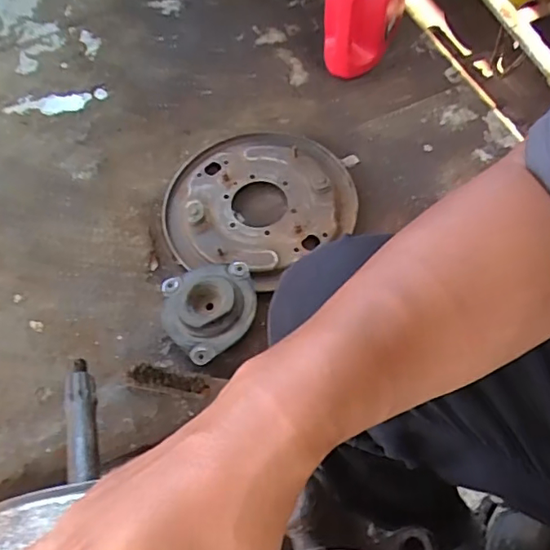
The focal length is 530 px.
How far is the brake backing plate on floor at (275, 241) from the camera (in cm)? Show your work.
Opposite edges: (161, 211), (358, 211)
Actual size ≈ 32.3 cm
Size in the image = 358 - 161 = 197 px
Distance = focal length · actual size / size in the image = 530 · 32.3 / 197 = 86.9 cm
